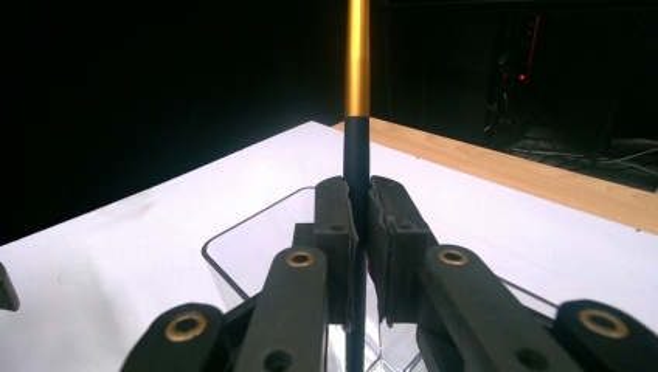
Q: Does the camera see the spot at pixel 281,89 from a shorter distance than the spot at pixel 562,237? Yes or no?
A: No.
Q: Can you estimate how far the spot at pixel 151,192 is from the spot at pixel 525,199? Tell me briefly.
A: It comes to 15.4in.
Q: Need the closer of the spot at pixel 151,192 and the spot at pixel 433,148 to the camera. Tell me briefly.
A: That's the spot at pixel 151,192.
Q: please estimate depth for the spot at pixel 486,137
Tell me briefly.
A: It's 61.0in away.
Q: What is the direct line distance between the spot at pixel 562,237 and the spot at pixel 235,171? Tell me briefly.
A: About 13.2in.
